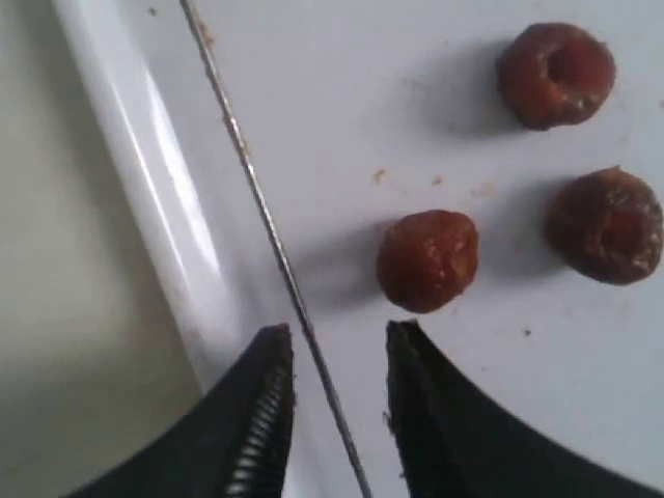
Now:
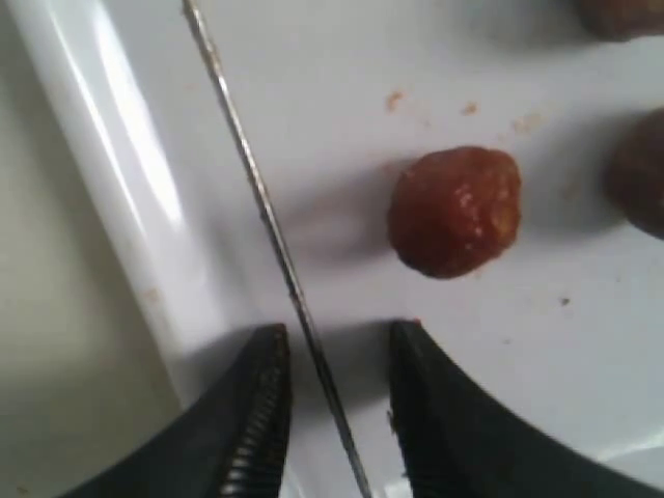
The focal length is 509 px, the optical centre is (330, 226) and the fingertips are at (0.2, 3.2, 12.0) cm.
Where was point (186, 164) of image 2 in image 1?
[222, 228]
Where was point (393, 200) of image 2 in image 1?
[381, 252]
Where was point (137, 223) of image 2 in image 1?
[184, 275]
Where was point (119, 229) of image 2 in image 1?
[170, 279]
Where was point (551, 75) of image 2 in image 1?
[496, 154]
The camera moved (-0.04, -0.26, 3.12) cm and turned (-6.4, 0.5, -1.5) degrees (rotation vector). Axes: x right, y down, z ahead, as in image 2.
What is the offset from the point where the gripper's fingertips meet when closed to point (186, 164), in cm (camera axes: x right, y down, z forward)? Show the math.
In image 1: (222, 228)
Lens distortion: small
Corrected for the turn = (222, 228) rotated by (6.4, -0.5, 1.5) degrees = (217, 168)
Parallax in x = 217 - 186 = 31 px
Pixels from centre = 217 - 330 = -113 px
Depth = (focal length · move right - pixels from centre · move ahead) / parallax = (509 · (-0.04) - (-113) · 3.12) / 31 = (-20.36 - (-352.56)) / 31 = 332.2 / 31 = 10.7 cm
Right of the camera = (x - centre x) · depth / focal length = (186 - 330) · 10.7 / 509 = -3.0 cm
Down from the camera = (y - centre y) · depth / focal length = (164 - 226) · 10.7 / 509 = -1.3 cm
From the fingertips = (right, down, depth) - fingertips = (-3.0, -1.3, 10.7) - (0.2, 3.2, 12.0) = (-3.2, -4.5, -1.3) cm
Between the fingers? no
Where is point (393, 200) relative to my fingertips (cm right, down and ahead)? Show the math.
In image 1: (381, 252)
Lens distortion: small
Corrected for the turn = (381, 252) rotated by (6.4, -0.5, 1.5) degrees = (377, 196)
Parallax in x = 377 - 393 = -16 px
Pixels from centre = 377 - 330 = 47 px
Depth = (focal length · move right - pixels from centre · move ahead) / parallax = (509 · (-0.04) - 47 · 3.12) / (-16) = (-20.36 - 146.64) / (-16) = -167 / (-16) = 10.4 cm
Right of the camera = (x - centre x) · depth / focal length = (393 - 330) · 10.4 / 509 = 1.3 cm
Down from the camera = (y - centre y) · depth / focal length = (200 - 226) · 10.4 / 509 = -0.5 cm
From the fingertips = (right, down, depth) - fingertips = (1.3, -0.5, 10.4) - (0.2, 3.2, 12.0) = (1.1, -3.7, -1.6) cm
Between the fingers? no
